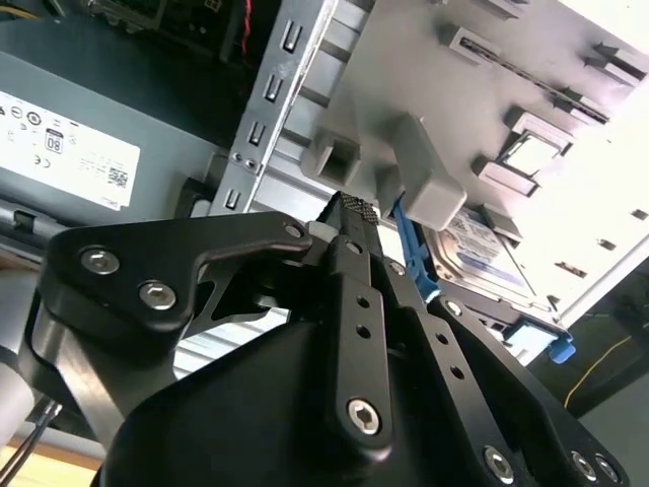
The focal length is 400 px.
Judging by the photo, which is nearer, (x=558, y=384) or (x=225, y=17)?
(x=225, y=17)

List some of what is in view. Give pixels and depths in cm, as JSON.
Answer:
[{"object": "holder", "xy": [430, 181], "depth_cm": 22.2}, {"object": "disk", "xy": [477, 244], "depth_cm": 31.1}]

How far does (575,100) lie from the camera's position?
30.4 centimetres

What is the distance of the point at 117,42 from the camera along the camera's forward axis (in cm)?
25.4

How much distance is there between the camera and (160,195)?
21.8cm

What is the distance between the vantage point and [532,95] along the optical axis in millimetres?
324

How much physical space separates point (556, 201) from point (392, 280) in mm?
337

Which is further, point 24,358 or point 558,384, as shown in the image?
point 558,384

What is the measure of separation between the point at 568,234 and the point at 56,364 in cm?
44.3

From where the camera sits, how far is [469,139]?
1.134 feet

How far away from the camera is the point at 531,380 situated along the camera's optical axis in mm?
96

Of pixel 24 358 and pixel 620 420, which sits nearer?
pixel 24 358

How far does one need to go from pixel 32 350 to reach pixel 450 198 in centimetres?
20.1

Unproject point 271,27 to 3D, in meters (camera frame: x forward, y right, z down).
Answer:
(0.169, -0.022, -0.090)

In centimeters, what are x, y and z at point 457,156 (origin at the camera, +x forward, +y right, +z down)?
(35.4, 11.9, -7.5)

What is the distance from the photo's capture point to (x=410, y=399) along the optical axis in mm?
81

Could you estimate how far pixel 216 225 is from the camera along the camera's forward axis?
98 millimetres

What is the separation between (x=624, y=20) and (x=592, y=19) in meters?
0.02
